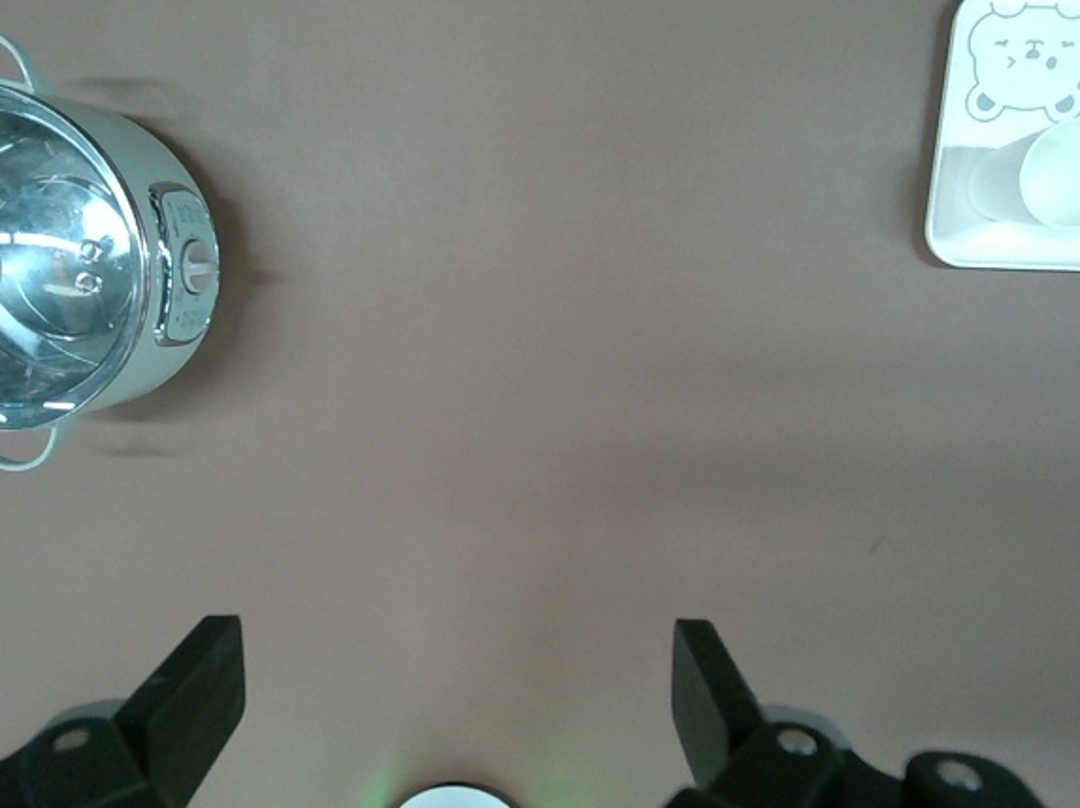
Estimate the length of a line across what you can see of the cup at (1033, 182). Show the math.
True size ≈ 6.1 cm
Edge pixels: (1033, 134), (1033, 223)
Apparent size = 223 − 134 = 89 px
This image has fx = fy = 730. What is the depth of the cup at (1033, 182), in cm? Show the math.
Distance = focal length × true size / apparent size = 730 × 6.1 / 89 = 50.0 cm
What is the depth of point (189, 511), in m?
0.676
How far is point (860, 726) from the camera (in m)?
0.691
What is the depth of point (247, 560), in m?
0.683
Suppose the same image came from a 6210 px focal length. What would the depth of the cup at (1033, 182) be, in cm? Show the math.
Distance = focal length × true size / apparent size = 6210 × 6.1 / 89 = 425.6 cm
